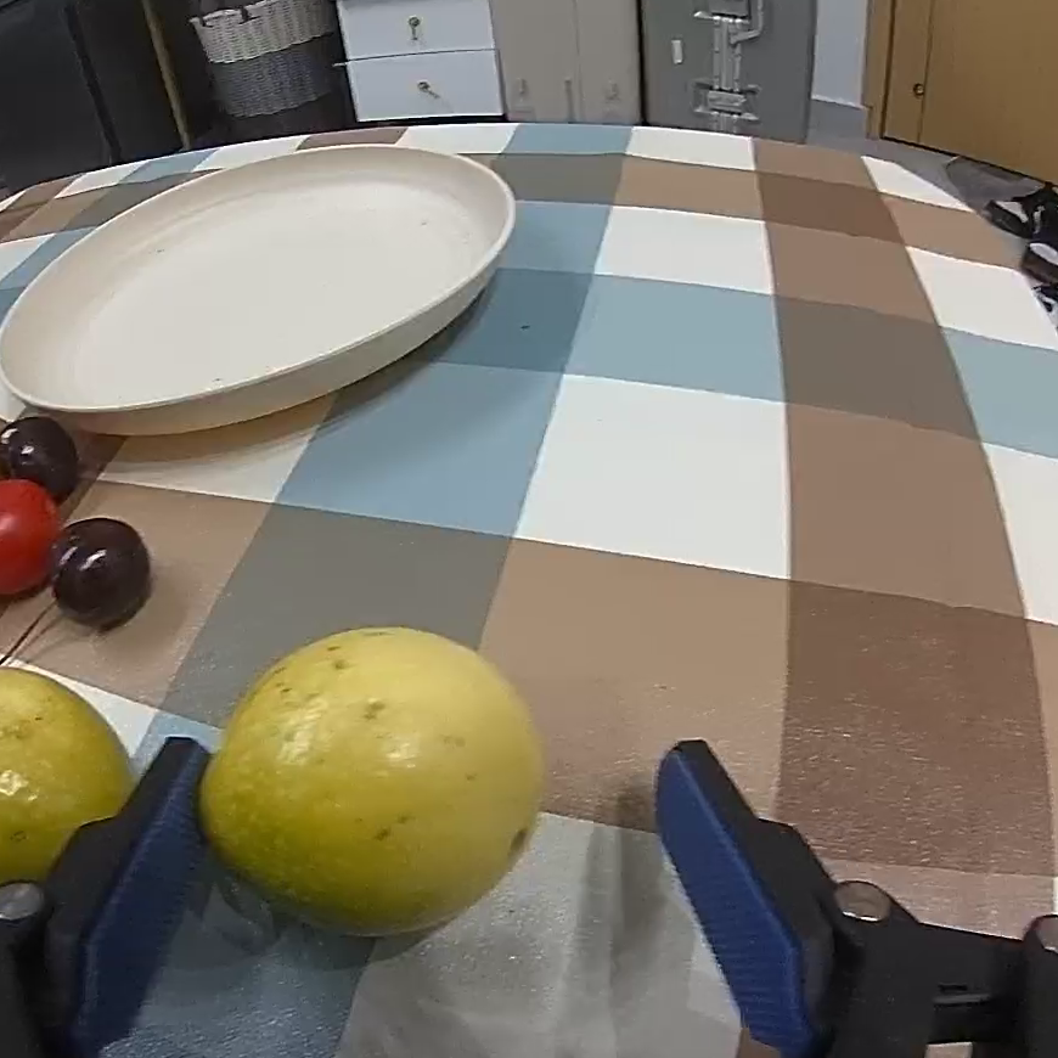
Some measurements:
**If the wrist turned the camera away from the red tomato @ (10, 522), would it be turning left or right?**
Right.

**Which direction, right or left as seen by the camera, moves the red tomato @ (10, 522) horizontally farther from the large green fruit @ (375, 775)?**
Left.

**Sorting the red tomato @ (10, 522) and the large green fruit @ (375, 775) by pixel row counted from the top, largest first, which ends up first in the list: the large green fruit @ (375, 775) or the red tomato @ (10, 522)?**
The large green fruit.

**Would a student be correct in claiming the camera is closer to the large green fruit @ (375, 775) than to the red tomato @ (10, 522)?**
Yes.

